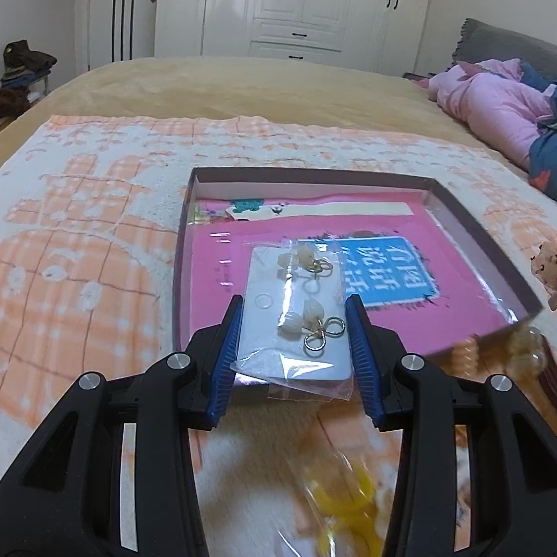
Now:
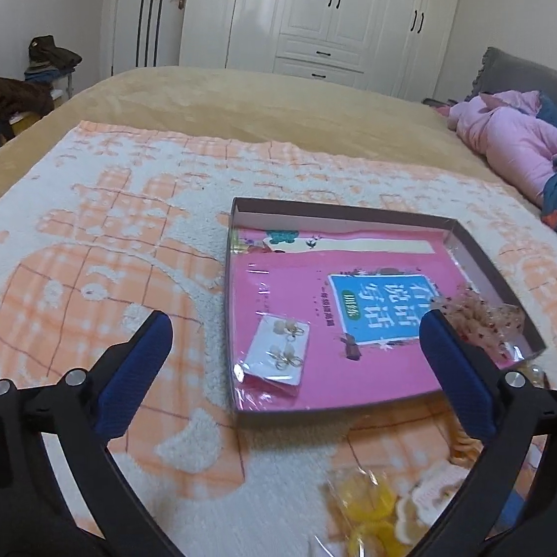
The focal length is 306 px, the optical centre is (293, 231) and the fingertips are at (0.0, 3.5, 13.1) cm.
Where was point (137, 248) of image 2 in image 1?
[97, 227]
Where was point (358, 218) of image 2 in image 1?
[328, 181]
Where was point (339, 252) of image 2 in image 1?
[307, 217]
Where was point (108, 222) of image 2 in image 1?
[72, 206]
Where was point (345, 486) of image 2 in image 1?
[311, 473]
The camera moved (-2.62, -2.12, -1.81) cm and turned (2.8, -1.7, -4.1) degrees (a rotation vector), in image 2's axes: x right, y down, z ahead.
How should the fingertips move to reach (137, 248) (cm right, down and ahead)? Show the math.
In image 1: (97, 227)
Lens distortion: too large to triangulate
Depth ≈ 27.5 cm
Right of the camera ≈ -15.5 cm
Down from the camera ≈ 1.7 cm
From the fingertips = (right, down, depth) - fingertips = (-15.5, 1.7, 27.5) - (0.0, 3.5, 13.1) = (-15.5, -1.8, 14.4) cm
Between the fingers? no
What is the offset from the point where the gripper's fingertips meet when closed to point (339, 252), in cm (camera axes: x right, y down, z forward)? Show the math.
In image 1: (307, 217)
Lens distortion: small
Corrected for the turn = (307, 217) rotated by (-2.8, 1.7, 4.1) degrees = (317, 233)
Parallax in x = 317 - 339 = -22 px
Pixels from centre = 317 - 293 = 24 px
Depth = (focal length * move right - pixels from centre * move ahead) / parallax = (306 * (-2.62) - 24 * (-1.81)) / (-22) = (-801.72 - (-43.44)) / (-22) = -758.28 / (-22) = 34.5 cm
Right of the camera = (x - centre x) * depth / focal length = (339 - 293) * 34.5 / 306 = 5.2 cm
Down from the camera = (y - centre y) * depth / focal length = (252 - 231) * 34.5 / 306 = 2.4 cm
From the fingertips = (right, down, depth) - fingertips = (5.2, 2.4, 34.5) - (0.0, 3.5, 13.1) = (5.2, -1.1, 21.4) cm
Between the fingers? no
